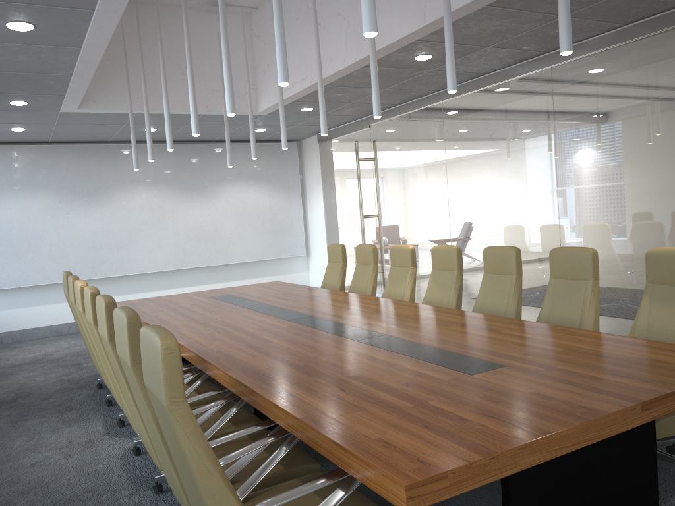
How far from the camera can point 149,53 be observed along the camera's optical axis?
832 cm

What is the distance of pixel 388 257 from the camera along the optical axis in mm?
10234

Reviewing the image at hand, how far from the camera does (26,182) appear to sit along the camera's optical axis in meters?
10.2

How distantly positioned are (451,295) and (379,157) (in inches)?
187

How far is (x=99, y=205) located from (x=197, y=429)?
375 inches

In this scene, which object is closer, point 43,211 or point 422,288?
point 422,288

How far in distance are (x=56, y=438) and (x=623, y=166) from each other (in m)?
6.18

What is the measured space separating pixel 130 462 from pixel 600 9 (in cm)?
566

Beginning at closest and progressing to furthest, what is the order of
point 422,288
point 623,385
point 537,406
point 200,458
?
1. point 200,458
2. point 537,406
3. point 623,385
4. point 422,288

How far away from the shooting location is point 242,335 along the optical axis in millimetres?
4731

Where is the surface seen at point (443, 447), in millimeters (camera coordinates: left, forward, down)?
(-407, 2234, 742)

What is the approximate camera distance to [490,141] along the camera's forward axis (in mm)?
7821

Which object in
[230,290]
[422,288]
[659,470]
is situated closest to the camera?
[659,470]

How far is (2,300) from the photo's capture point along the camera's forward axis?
10288mm

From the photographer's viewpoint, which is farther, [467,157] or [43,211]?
[43,211]

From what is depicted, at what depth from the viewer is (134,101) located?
27.0 ft

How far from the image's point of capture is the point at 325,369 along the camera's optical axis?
3497 millimetres

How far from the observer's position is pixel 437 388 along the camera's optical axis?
2964 mm

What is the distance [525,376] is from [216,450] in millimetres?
1857

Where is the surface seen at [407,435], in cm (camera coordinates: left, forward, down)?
(-28, 237, 74)

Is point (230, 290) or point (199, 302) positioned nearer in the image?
point (199, 302)

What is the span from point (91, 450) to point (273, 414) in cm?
273

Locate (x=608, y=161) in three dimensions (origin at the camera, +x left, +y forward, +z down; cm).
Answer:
(-292, 631, -99)
